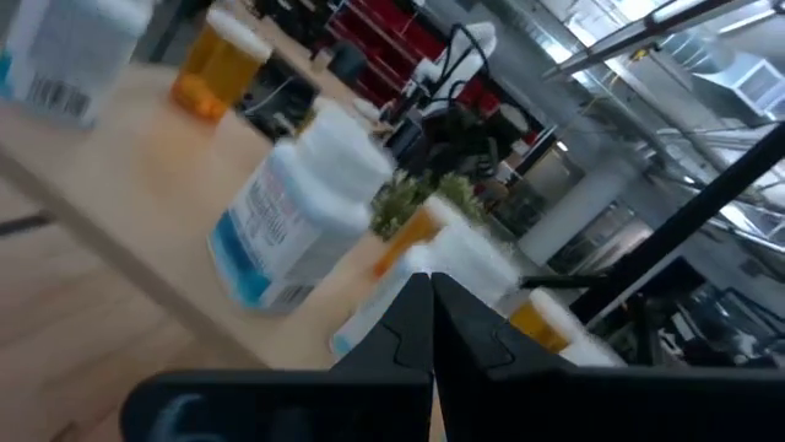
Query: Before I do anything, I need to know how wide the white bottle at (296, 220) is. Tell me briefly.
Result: Approximately 5.3 cm.
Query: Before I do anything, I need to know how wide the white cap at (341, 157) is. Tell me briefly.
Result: Approximately 4.0 cm.
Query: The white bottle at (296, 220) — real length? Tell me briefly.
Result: It's about 9.1 cm long.
